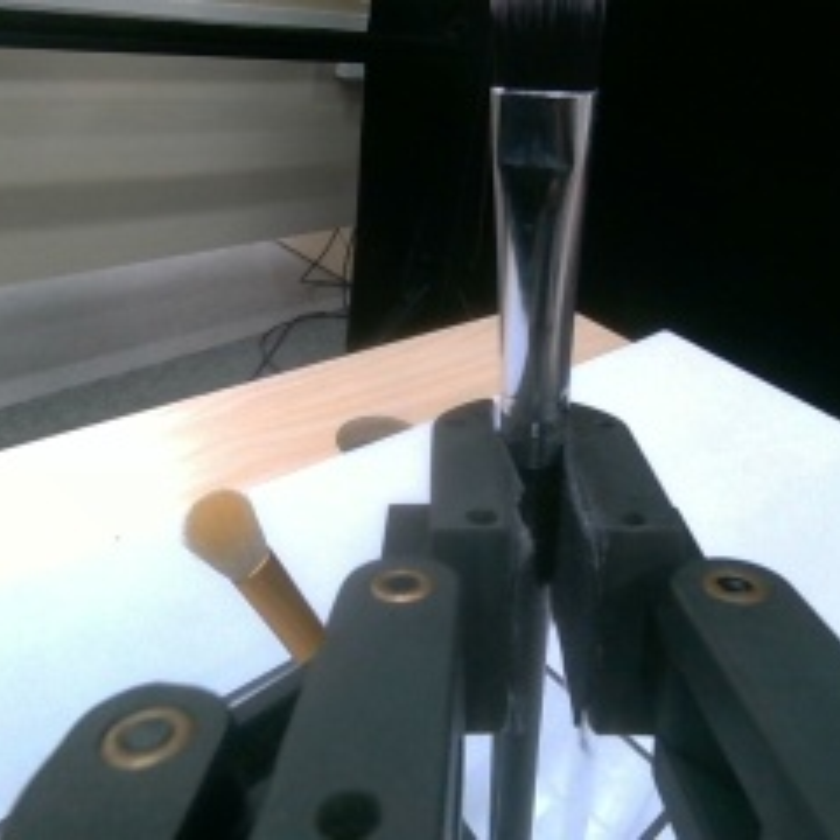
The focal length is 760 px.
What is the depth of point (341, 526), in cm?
31.6
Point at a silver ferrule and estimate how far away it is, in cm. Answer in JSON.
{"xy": [540, 117], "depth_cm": 7.3}
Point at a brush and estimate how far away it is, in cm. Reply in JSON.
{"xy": [222, 526], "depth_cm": 11.6}
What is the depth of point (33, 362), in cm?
156.6
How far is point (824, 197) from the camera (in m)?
1.000
